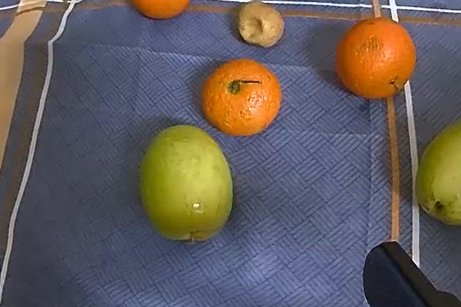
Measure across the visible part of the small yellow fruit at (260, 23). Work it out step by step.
Actual size ≈ 2.4 cm
Endpoints: (237, 18), (283, 29)
Size in pixels = √((283 - 237)² + (29 - 18)²) = 47 px
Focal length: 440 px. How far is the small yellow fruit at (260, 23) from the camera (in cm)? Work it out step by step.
Distance from the camera = focal length × actual size / size in pixels = 440 × 2.4 / 47 = 22.5 cm
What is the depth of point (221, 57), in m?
0.23
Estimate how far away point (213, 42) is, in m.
0.23
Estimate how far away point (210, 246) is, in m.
0.19
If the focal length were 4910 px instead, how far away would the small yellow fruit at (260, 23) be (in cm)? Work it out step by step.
Distance from the camera = focal length × actual size / size in pixels = 4910 × 2.4 / 47 = 250.7 cm
